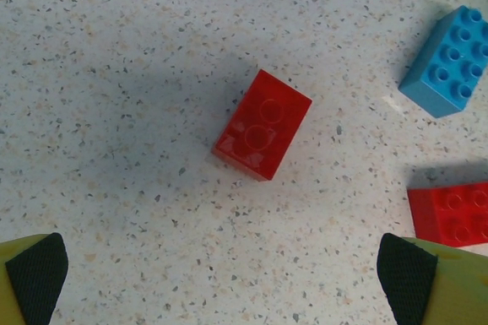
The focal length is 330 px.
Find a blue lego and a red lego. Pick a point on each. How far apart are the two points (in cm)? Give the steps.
Blue lego: at (447, 61), depth ≈ 18.8 cm
Red lego: at (262, 126), depth ≈ 16.4 cm
Difference across the image ≈ 11.7 cm
Depth difference = 18.8 - 16.4 = 2.4 cm
Straight-line distance = √(difference across the image² + depth difference²) = √(11.7² + 2.4²) = 11.9 cm
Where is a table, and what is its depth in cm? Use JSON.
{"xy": [100, 56], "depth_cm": 18.2}
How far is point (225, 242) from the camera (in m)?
0.172
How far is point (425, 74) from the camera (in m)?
0.188
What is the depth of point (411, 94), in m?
0.201
